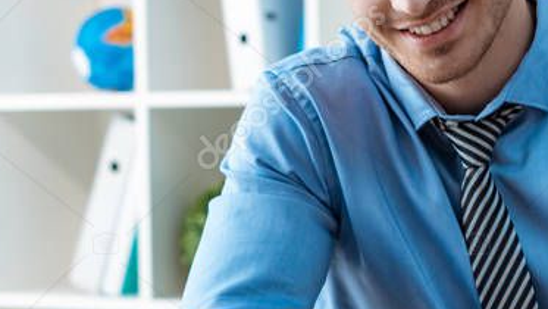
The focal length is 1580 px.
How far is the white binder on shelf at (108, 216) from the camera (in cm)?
317.8
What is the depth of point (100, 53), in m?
3.186
